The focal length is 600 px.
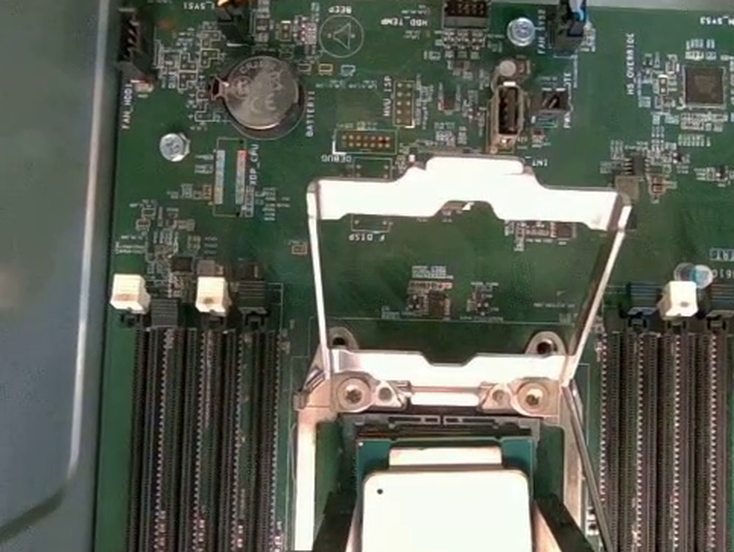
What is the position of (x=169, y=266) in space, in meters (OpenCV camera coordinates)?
(-0.053, -0.003, 0.166)

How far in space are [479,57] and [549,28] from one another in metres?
0.021

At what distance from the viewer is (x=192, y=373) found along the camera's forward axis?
0.162 m

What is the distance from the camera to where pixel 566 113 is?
15.8cm

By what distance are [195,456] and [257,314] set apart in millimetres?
44

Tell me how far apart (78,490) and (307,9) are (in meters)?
0.141

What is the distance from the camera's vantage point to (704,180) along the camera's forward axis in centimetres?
15.9

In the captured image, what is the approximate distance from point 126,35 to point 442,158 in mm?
104

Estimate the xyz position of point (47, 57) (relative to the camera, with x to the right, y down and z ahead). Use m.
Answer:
(-0.073, -0.050, 0.142)

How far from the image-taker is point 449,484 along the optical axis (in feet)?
0.473

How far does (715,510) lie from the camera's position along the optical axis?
0.152 metres

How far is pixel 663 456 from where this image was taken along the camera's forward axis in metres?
0.153

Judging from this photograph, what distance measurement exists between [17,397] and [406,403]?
0.088m

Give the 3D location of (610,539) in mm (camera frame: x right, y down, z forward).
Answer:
(64, 69, 154)

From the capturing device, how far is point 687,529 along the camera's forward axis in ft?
0.499

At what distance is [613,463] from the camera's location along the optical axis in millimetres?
155

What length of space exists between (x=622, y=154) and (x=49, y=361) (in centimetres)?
15.6

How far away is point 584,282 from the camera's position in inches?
6.30
